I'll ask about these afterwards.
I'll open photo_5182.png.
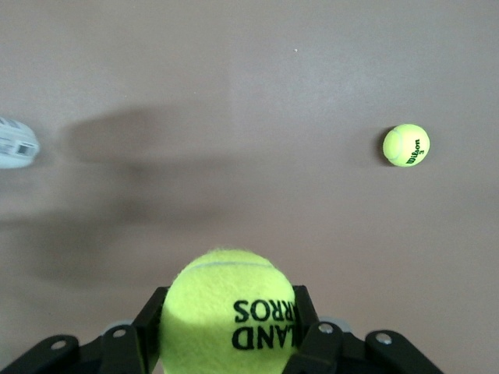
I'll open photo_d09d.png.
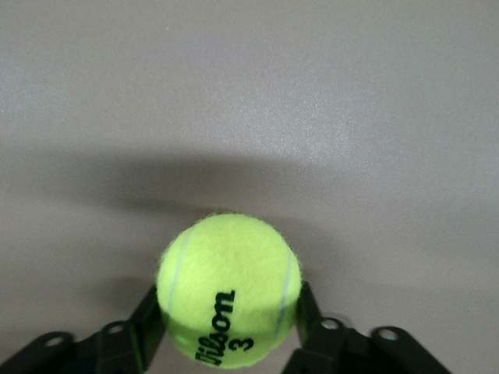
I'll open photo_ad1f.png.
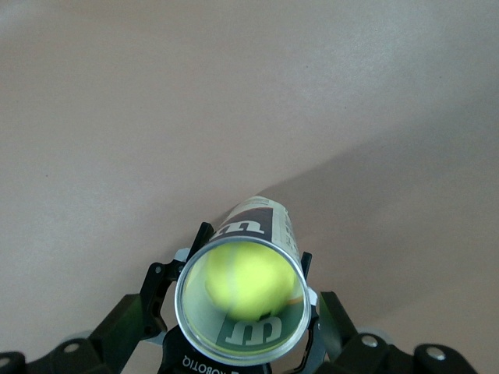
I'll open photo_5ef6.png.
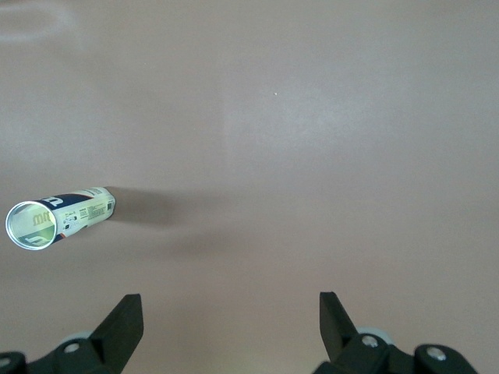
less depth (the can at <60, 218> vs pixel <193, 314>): can at <60, 218>
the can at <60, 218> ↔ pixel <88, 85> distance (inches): 11.8
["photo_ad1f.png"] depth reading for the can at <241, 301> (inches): 7.4
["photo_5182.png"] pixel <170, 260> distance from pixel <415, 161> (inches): 18.4
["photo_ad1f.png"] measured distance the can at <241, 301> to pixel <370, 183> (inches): 9.2
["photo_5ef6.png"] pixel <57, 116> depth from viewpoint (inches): 24.4
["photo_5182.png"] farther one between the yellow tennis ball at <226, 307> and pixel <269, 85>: pixel <269, 85>
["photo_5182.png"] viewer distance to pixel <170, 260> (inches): 22.9
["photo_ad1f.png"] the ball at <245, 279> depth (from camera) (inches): 7.4
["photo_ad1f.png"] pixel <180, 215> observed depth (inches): 14.4
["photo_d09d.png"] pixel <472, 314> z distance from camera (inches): 6.6
